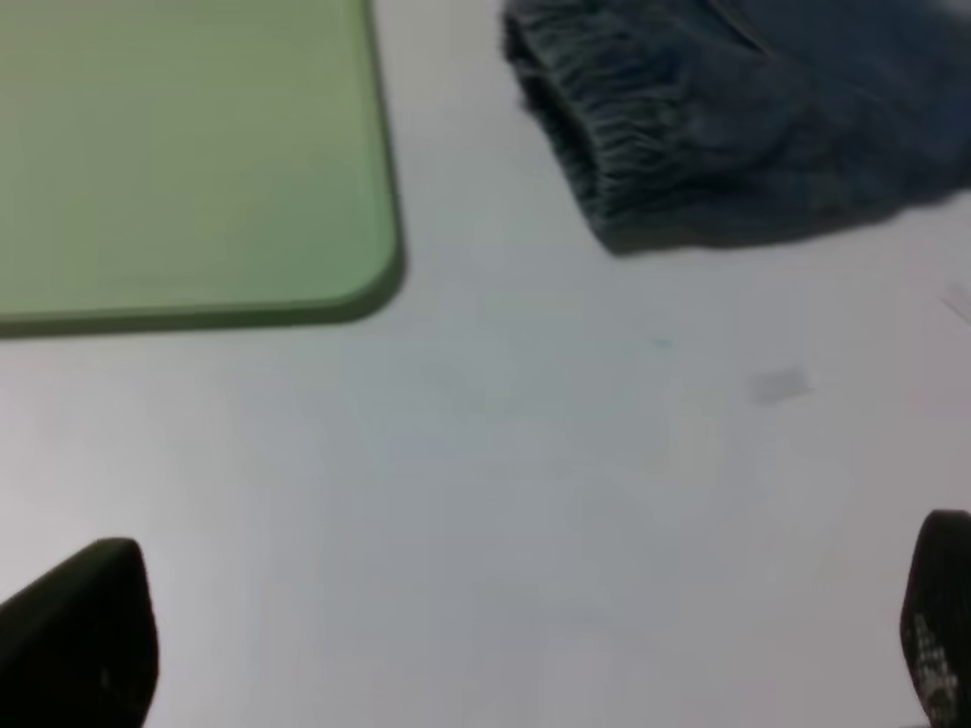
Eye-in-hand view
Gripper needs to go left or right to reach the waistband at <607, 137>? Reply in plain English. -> For alignment with the waistband at <607, 137>, the direction of travel is right.
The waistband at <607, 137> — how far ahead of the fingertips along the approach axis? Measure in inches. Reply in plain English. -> The approach-axis offset between the TCP and the waistband at <607, 137> is 11.5 inches.
